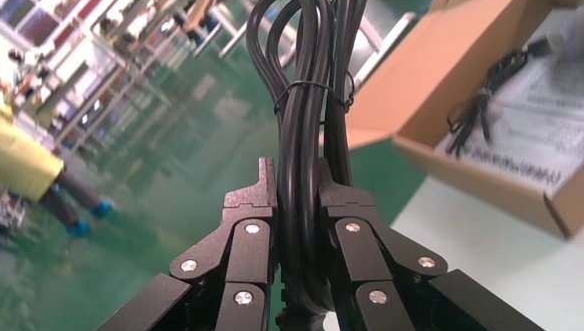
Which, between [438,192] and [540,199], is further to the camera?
[438,192]

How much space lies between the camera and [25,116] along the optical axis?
556.7 centimetres

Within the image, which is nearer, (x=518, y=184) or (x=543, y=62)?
(x=518, y=184)

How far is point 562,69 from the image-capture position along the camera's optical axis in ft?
1.29

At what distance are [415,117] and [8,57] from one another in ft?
22.42

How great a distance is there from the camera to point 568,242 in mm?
307

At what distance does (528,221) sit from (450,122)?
143mm

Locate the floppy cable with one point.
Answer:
(311, 96)

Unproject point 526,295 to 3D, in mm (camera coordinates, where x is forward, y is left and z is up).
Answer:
(306, -161, -90)

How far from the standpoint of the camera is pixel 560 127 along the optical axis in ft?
1.18

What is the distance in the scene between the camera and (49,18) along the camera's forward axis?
5.94m

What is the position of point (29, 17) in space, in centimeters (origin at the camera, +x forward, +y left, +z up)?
(584.5, 368.0, 207.6)

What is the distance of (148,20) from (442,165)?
6008 mm

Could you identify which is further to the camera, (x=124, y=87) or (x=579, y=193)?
(x=124, y=87)

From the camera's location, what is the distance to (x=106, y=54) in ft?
18.84

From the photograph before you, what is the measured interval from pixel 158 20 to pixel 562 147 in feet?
19.79

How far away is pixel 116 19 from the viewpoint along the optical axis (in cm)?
554.7

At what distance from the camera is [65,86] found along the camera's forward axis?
5679 mm
